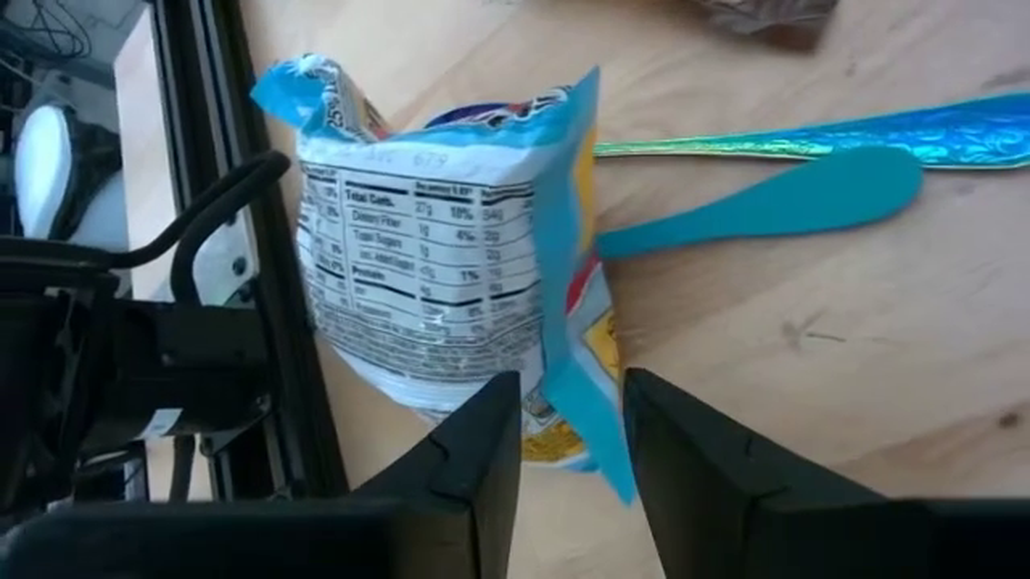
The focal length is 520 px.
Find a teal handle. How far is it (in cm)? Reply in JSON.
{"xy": [853, 187], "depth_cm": 12.9}
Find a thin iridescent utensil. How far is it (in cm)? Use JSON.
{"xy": [963, 135], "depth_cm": 11.8}
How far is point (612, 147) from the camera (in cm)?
17.0
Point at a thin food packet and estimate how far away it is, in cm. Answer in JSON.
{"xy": [456, 282], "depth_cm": 10.5}
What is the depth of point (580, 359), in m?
0.132
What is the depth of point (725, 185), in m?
0.149
